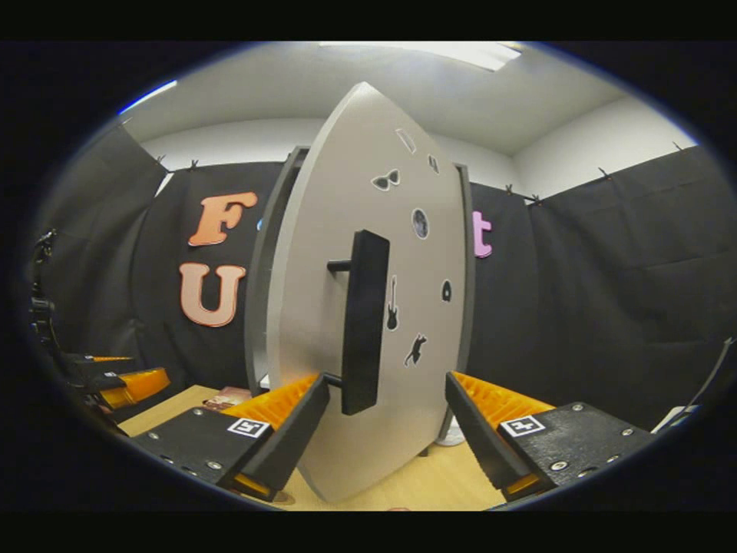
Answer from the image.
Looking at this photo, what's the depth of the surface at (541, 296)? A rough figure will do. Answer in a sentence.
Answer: The estimated depth of the surface at (541, 296) from the camera is 99 centimeters.
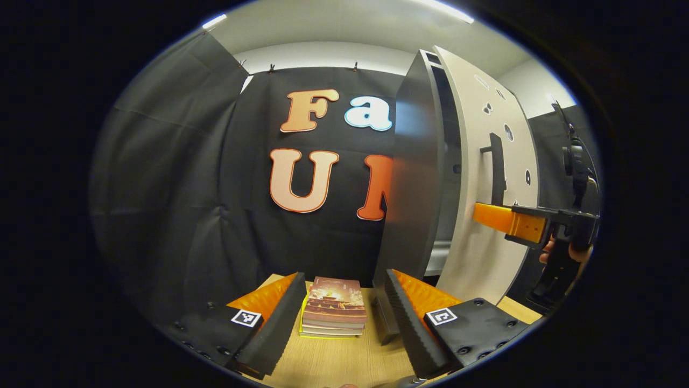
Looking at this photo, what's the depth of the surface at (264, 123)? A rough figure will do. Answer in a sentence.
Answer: The estimated depth of the surface at (264, 123) from the camera is 75 centimeters.
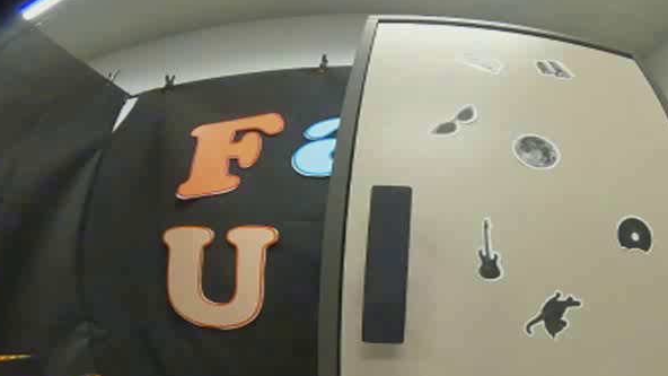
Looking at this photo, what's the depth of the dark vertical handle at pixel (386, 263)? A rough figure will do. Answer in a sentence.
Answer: The estimated depth of the dark vertical handle at pixel (386, 263) from the camera is 28 centimeters.
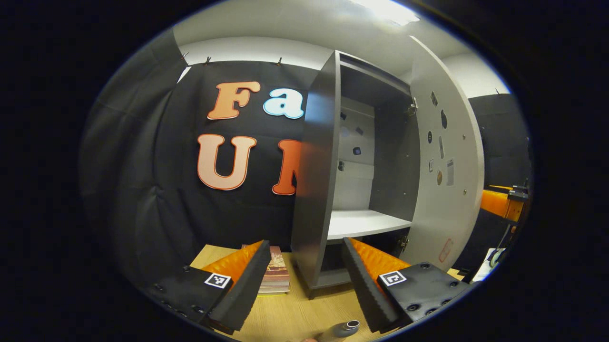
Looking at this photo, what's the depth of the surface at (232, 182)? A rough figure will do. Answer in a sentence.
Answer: The estimated depth of the surface at (232, 182) from the camera is 70 centimeters.
